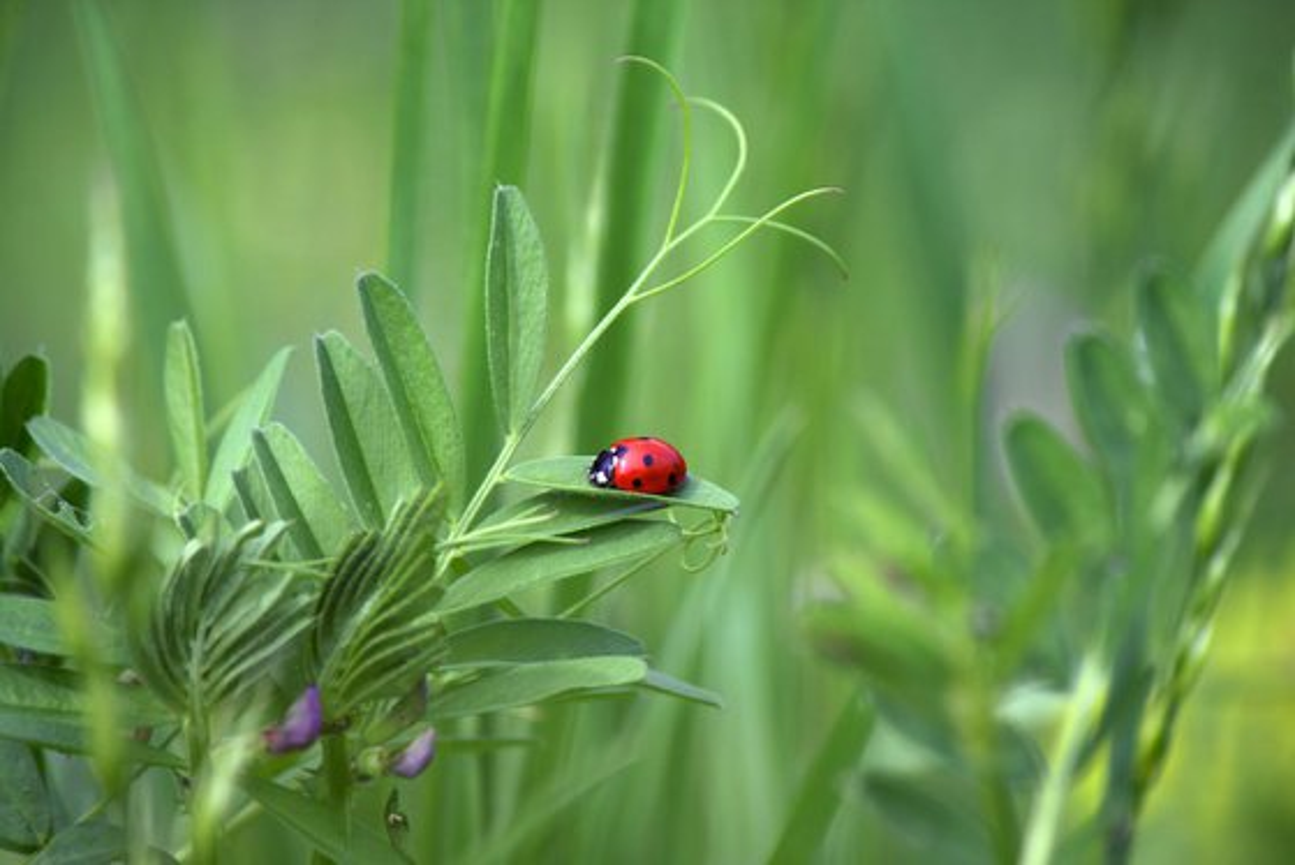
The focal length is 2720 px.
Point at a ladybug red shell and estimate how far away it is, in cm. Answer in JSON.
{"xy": [639, 466], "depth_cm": 20.4}
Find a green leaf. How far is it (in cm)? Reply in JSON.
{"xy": [514, 306], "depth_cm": 20.5}
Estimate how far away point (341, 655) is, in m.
0.188
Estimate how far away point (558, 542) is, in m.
0.201
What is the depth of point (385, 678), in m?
0.186
